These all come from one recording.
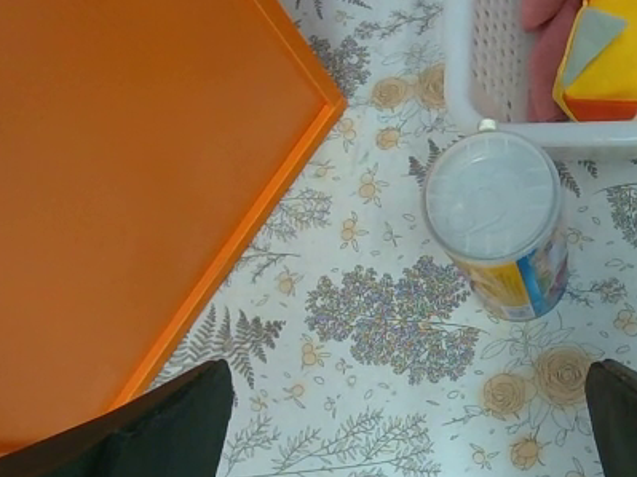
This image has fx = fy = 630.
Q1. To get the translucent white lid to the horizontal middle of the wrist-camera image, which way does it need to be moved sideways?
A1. Left.

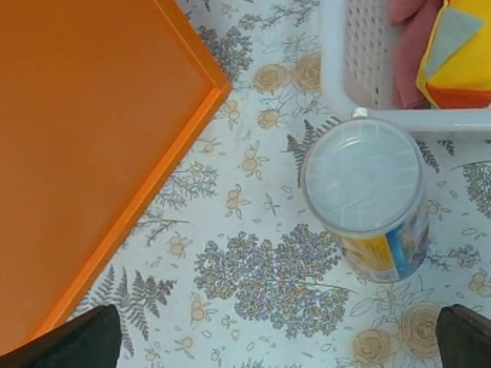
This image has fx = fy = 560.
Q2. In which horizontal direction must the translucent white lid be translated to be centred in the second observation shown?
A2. Left.

